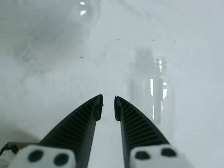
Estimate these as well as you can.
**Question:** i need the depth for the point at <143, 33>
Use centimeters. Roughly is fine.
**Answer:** 19 cm

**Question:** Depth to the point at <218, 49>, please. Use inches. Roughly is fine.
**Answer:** 8 in

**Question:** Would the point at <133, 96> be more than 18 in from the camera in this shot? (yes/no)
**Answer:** No

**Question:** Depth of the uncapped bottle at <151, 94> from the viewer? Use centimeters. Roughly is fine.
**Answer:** 22 cm

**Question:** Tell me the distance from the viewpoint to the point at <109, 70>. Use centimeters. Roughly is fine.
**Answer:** 21 cm

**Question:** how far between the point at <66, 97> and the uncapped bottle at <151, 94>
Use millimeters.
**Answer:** 115 mm

